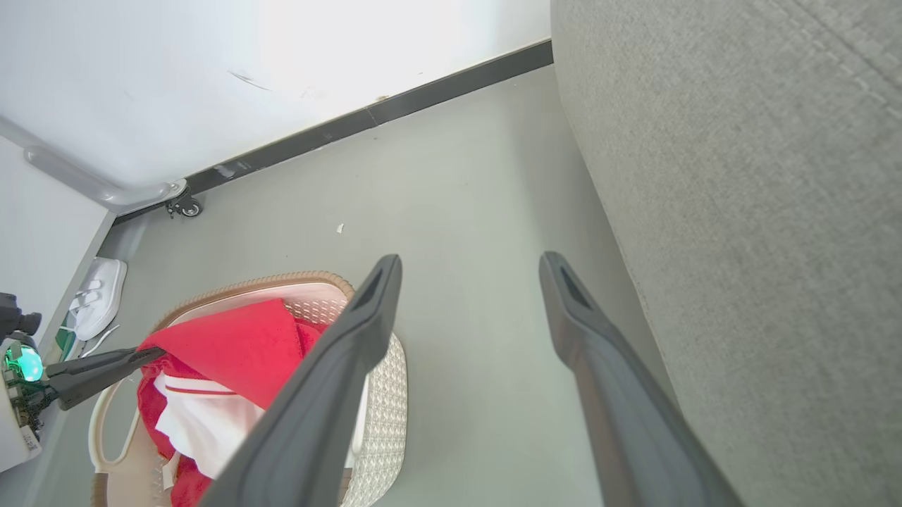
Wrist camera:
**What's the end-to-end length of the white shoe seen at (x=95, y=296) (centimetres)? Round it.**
around 17 cm

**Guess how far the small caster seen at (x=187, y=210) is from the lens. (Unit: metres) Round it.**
It's about 0.71 m away.

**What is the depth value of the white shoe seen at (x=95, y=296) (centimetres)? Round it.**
The camera is 64 cm from the white shoe seen at (x=95, y=296).

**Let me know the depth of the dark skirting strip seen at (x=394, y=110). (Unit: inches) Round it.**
It's about 26 in away.

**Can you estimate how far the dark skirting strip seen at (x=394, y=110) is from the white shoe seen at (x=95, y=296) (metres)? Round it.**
Just about 0.68 m.

